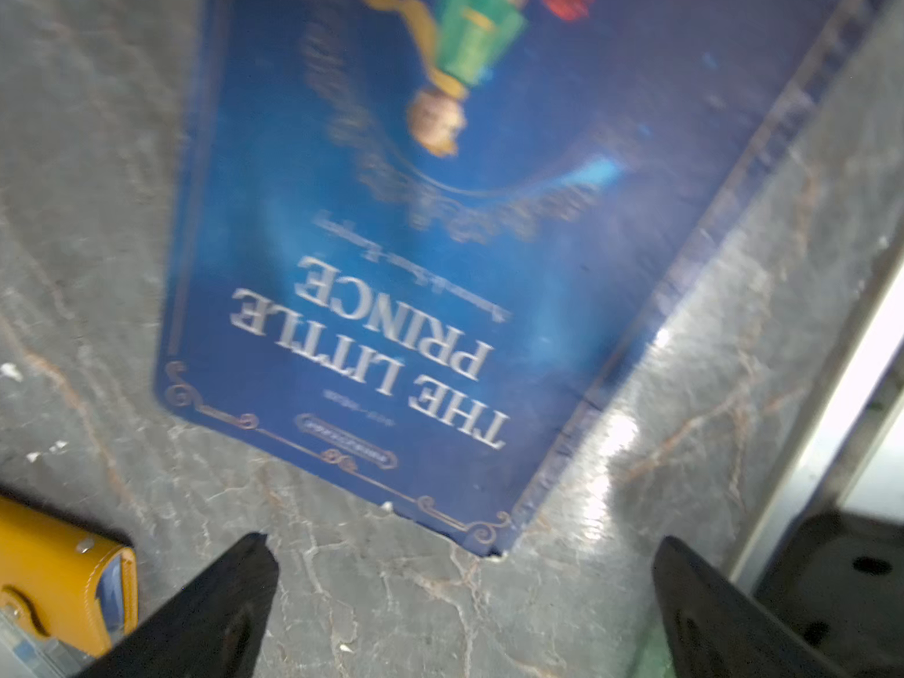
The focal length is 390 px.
<question>Should the camera swing left or right to bring the yellow snap wallet toward the centre of the view?</question>
<answer>left</answer>
<question>If the yellow snap wallet and the blue book were packed in a box in reverse order from how the photo shows them, which side would the blue book be on, right or left?</question>
<answer>left</answer>
<question>Is the claim 'the blue book is nearer the camera than the yellow snap wallet' true?</question>
<answer>yes</answer>
